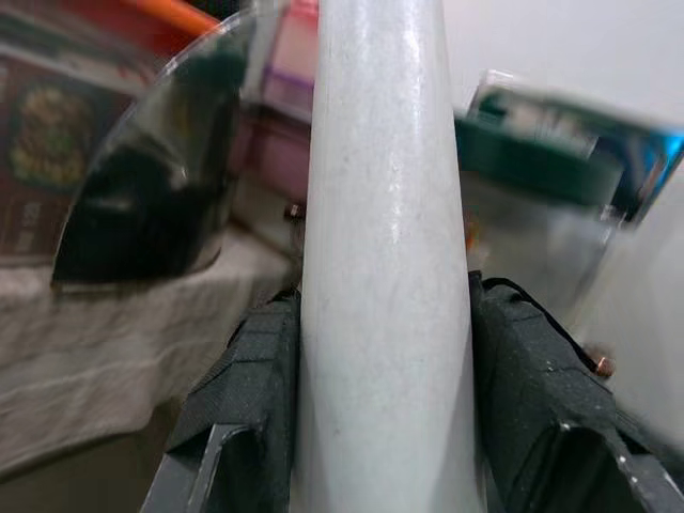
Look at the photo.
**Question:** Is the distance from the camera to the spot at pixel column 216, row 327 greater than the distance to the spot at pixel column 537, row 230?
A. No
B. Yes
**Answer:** B

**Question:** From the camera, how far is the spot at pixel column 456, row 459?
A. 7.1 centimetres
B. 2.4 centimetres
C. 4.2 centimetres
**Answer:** A

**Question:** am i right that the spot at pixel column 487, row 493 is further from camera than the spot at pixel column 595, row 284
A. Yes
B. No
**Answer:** B

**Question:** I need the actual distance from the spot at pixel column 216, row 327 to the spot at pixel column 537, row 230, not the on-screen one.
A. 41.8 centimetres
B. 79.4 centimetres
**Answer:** A

